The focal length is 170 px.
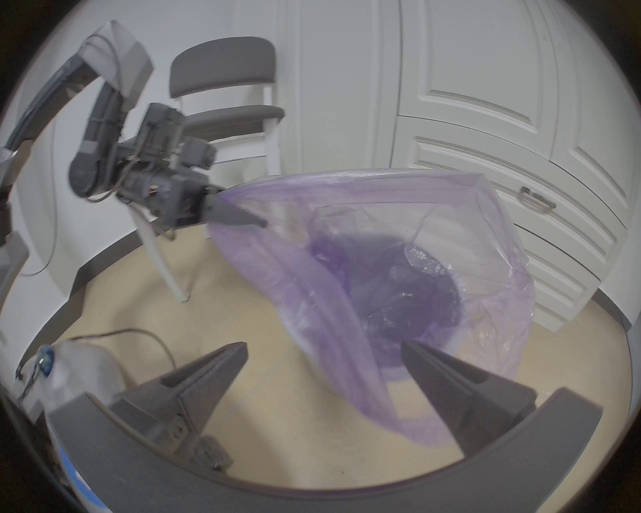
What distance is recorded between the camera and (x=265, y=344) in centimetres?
35.9

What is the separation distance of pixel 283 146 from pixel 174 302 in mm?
685

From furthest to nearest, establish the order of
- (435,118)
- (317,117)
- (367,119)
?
(317,117)
(367,119)
(435,118)

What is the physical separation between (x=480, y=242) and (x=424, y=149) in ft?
0.97

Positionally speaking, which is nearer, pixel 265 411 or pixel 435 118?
pixel 265 411

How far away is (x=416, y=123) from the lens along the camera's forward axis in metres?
0.33

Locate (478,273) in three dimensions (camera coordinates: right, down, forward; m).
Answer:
(0.478, 0.048, 0.411)

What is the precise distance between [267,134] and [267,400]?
0.50 meters

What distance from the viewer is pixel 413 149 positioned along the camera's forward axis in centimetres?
37.1

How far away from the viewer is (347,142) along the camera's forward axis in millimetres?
468

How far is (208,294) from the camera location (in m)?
0.47

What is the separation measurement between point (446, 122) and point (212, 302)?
30.45 inches

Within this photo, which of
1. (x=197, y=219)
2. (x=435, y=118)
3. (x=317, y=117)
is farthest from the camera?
(x=317, y=117)

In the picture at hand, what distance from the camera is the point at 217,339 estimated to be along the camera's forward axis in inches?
14.08

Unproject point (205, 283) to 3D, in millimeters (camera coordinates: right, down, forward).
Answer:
(-376, 87, 499)

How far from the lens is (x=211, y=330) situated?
14.73 inches

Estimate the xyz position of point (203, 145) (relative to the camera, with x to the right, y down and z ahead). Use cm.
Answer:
(-12.7, -12.1, 14.4)

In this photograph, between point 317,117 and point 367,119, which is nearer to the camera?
point 367,119

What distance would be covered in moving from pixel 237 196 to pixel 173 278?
395 mm

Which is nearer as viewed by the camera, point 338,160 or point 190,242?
point 338,160

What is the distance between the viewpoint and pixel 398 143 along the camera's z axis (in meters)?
0.39

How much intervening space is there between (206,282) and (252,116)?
1.624 feet

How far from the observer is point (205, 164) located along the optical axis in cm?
15.4
